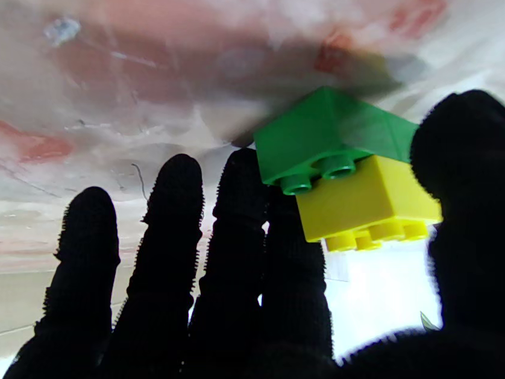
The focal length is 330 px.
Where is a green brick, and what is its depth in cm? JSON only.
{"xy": [334, 131], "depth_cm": 9.0}
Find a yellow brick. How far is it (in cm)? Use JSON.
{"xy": [366, 209], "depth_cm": 9.5}
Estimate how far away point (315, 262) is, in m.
0.12
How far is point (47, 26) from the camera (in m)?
0.07
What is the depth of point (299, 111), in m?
0.10
